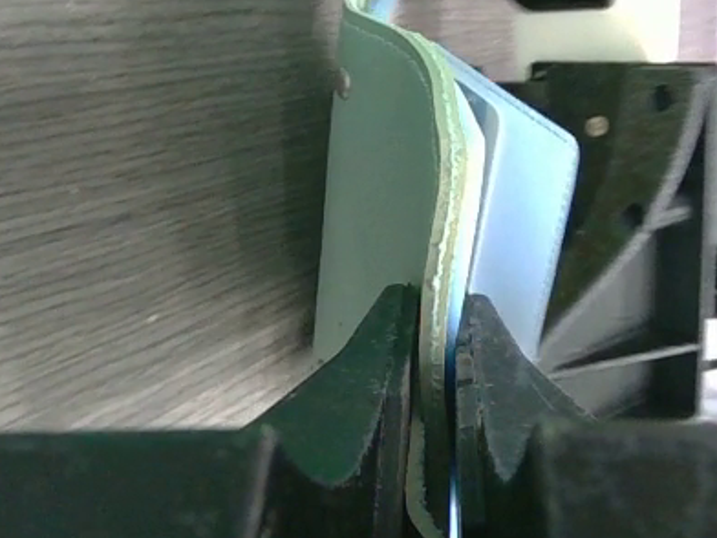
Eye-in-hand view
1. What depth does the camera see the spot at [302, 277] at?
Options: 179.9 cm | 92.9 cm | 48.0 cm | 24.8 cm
24.8 cm
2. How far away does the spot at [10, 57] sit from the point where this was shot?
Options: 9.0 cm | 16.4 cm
16.4 cm
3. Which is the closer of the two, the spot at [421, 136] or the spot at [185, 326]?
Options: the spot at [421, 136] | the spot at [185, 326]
the spot at [421, 136]
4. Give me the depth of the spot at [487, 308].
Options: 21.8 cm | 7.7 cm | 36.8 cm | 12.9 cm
12.9 cm
